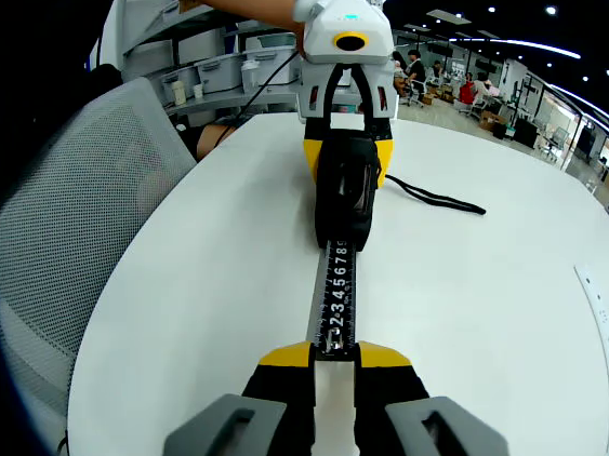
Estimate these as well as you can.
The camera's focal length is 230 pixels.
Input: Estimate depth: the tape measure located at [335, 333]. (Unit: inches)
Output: around 5.0 inches
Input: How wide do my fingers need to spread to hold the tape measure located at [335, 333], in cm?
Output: around 2.2 centimeters
